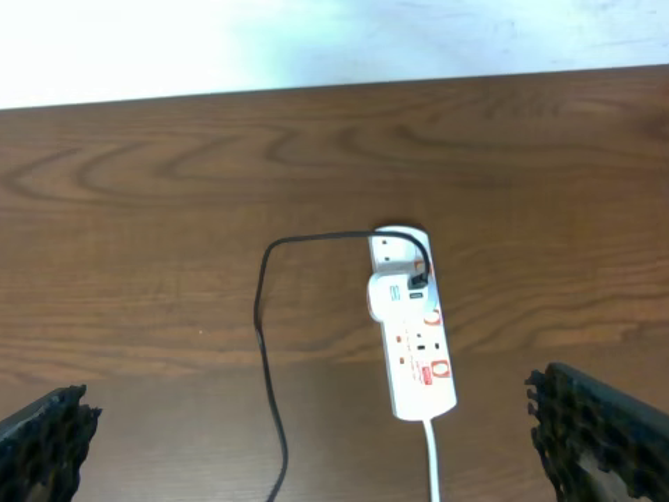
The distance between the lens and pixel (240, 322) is 51 cm.
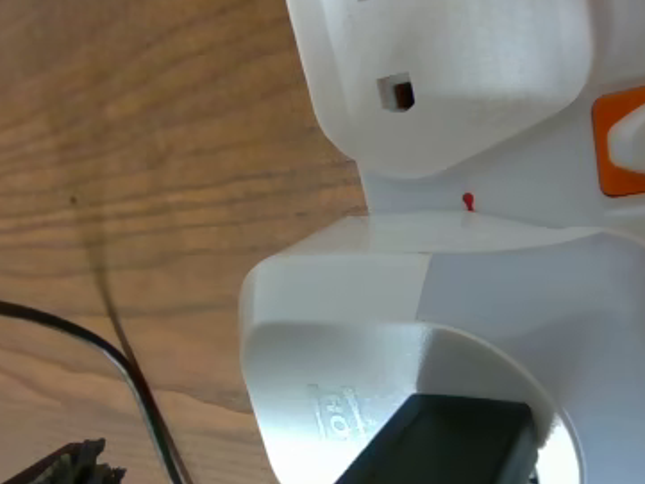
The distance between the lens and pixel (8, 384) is 29 cm.
